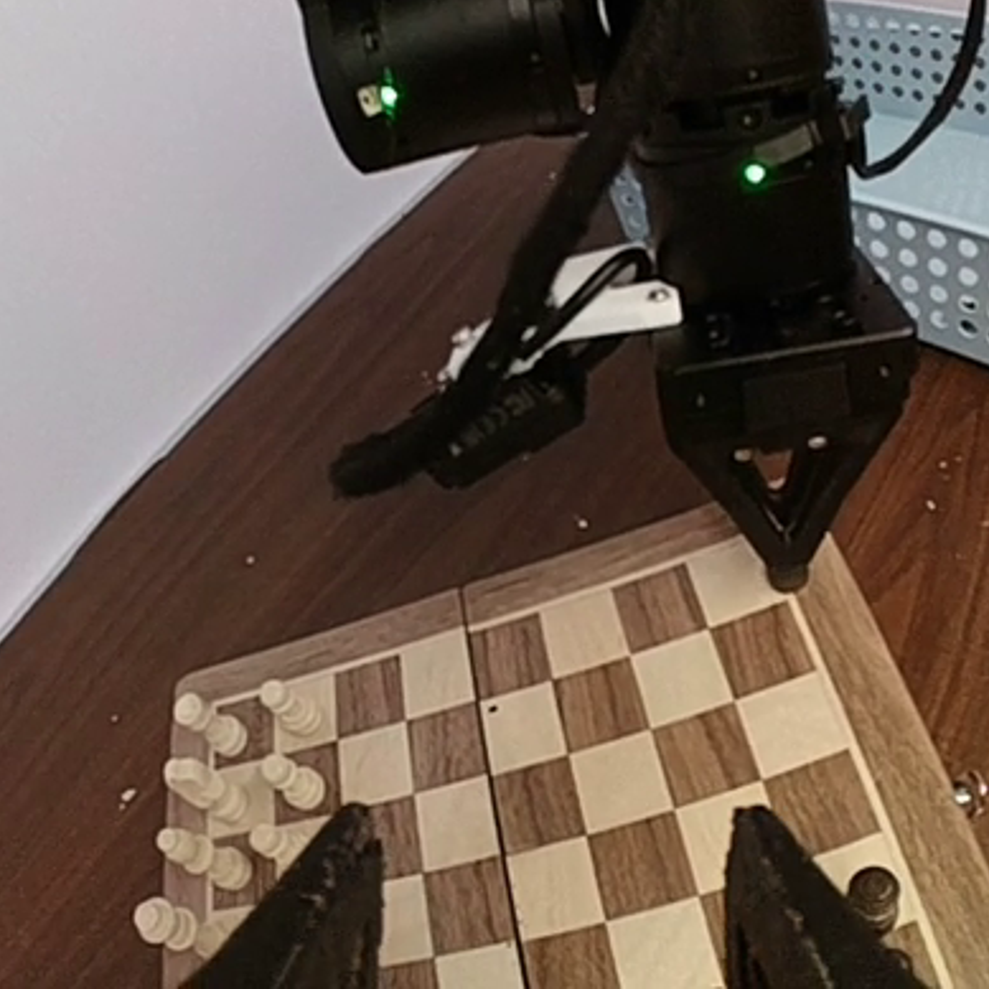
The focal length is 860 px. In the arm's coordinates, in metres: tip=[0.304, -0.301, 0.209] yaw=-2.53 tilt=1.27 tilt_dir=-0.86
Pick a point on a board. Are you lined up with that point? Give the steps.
Board: pixel (555, 728)
Where the gripper would land if lowered straight down: below the image
Gap right in the image ≈ -0.054 m
Gap up in the image ≈ 0.100 m
Image right, in the arm's axes = (cos(yaw), sin(yaw)) = (cos(-2.53), sin(-2.53)) = (-0.819, -0.574)
Image up, in the arm's axes = (-sin(yaw), cos(yaw)) = (0.574, -0.819)
Move = gap right × image right + gap up × image up = -0.054 × (-0.819, -0.574) + 0.100 × (0.574, -0.819) = (0.102, -0.051) m
Goal = tip + move = (0.304, -0.301) + (0.102, -0.051) = (0.406, -0.352) m
Distance to move = √(0.102² + (-0.051)²) = 0.114 m
Lined up (within 0.02 m)? 0.114 ≥ 0.02, so no
